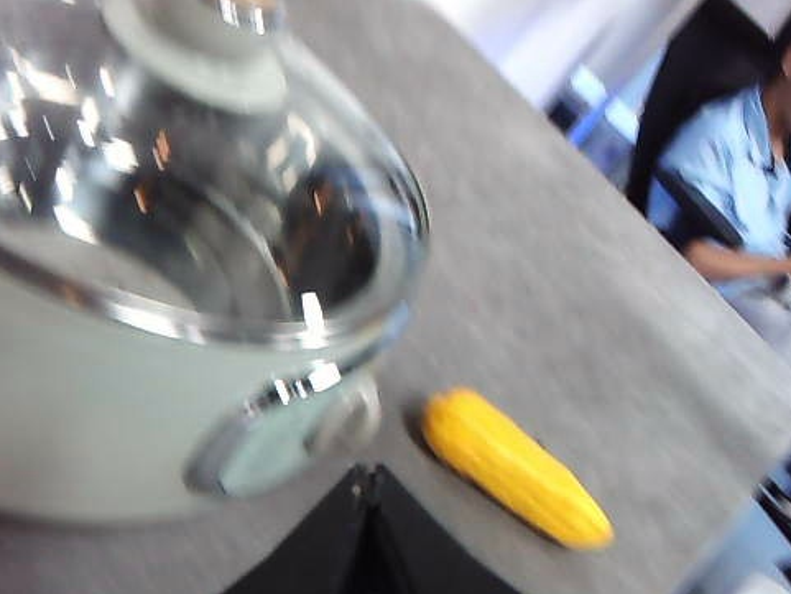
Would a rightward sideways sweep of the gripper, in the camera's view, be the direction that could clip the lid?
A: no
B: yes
A: no
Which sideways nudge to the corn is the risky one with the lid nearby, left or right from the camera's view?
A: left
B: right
A: left
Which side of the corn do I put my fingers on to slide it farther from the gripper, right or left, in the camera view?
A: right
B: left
B: left
